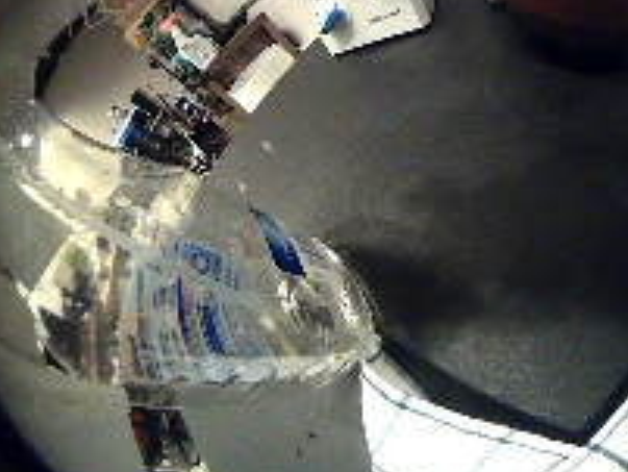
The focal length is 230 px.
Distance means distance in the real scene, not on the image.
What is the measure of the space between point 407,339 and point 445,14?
355 millimetres

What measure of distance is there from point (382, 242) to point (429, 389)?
0.325 feet

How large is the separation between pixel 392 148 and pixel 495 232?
0.353 ft

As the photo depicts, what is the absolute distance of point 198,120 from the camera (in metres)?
2.937

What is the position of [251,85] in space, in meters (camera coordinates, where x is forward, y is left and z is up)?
(0.725, 0.248, 0.513)

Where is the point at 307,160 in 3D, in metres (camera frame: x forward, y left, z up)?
(0.247, 0.009, 0.080)

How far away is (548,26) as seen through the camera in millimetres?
57

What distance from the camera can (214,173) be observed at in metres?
0.420

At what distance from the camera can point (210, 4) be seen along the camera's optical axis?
0.942 m

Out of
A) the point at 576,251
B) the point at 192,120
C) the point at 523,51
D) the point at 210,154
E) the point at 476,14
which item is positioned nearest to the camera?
the point at 576,251

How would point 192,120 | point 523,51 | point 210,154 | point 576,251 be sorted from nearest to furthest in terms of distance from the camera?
point 576,251
point 523,51
point 210,154
point 192,120

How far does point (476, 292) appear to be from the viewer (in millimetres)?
112

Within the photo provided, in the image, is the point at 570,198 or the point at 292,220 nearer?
the point at 570,198

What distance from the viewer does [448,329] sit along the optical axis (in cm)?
11.8

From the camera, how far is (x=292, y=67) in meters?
0.379

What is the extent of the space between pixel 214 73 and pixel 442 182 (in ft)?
3.478

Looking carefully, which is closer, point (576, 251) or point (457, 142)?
point (576, 251)

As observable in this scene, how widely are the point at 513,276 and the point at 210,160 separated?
113.44 inches

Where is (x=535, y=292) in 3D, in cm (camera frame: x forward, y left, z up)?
(8.9, -11.2, -3.8)

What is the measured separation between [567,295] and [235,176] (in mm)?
391

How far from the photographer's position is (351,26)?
0.713 ft

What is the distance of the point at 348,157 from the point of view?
20.8 cm

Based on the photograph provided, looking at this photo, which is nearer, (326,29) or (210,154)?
(326,29)
